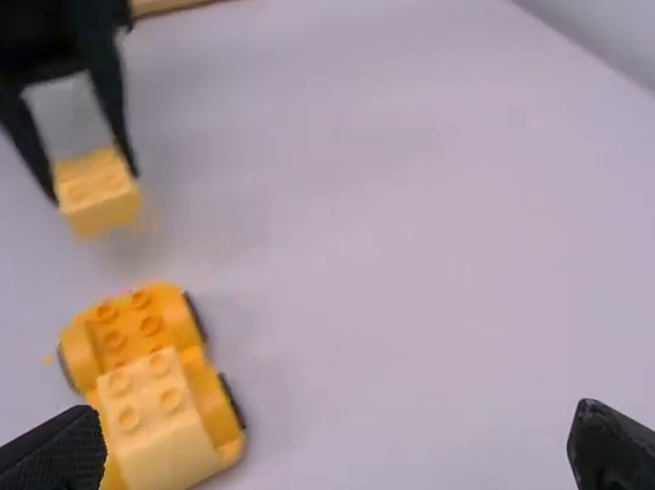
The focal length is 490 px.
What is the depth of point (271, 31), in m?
0.424
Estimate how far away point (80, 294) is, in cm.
25.6
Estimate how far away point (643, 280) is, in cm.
27.3
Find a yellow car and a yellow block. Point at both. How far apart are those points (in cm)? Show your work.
Yellow car: pixel (134, 352), depth: about 21.2 cm
Yellow block: pixel (98, 191), depth: about 20.8 cm
Offset across the image: about 7.1 cm
Depth offset = 21.2 - 20.8 = 0.4 cm
Distance = sqrt(offset across the image^2 + depth offset^2) = sqrt(7.1^2 + 0.4^2) = 7.1 cm
